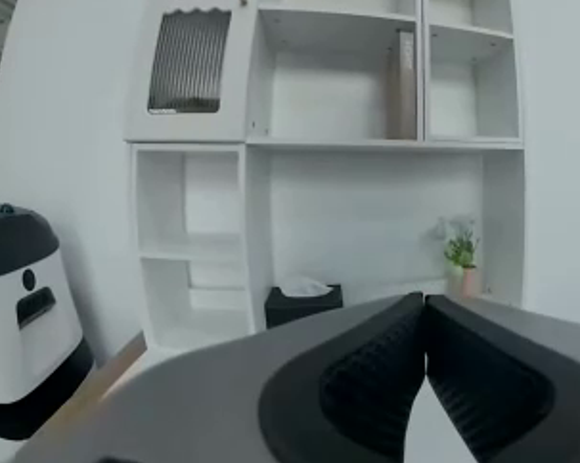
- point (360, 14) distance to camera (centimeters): 54.5
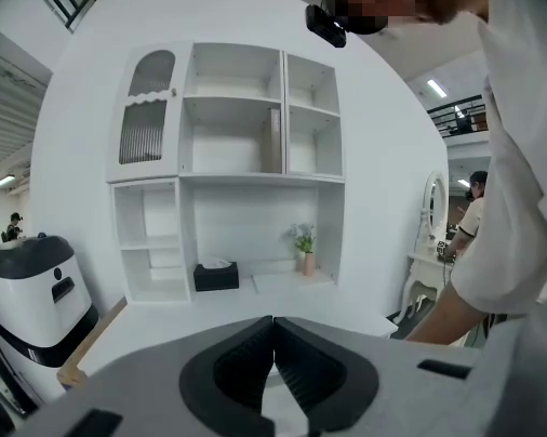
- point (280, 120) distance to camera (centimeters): 62.5
